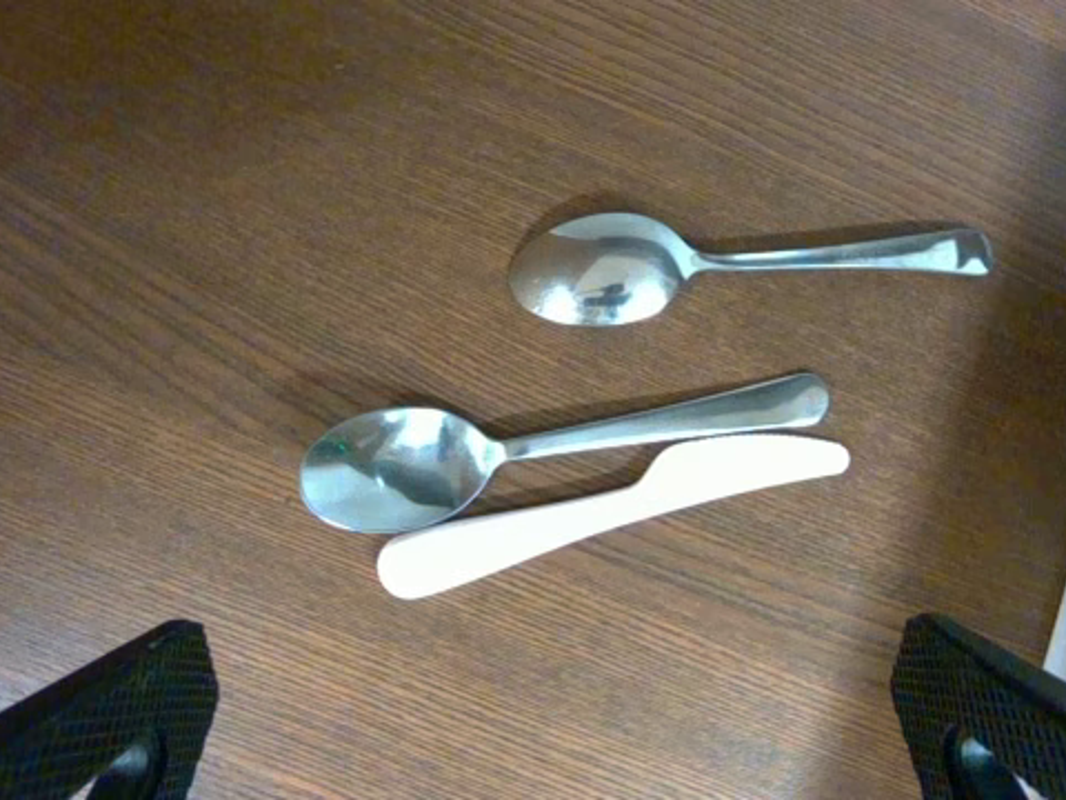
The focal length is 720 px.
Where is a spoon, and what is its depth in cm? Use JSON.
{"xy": [598, 274], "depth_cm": 26.5}
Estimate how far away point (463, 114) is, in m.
0.274
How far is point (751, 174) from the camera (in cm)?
28.2
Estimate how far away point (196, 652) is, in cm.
9.2
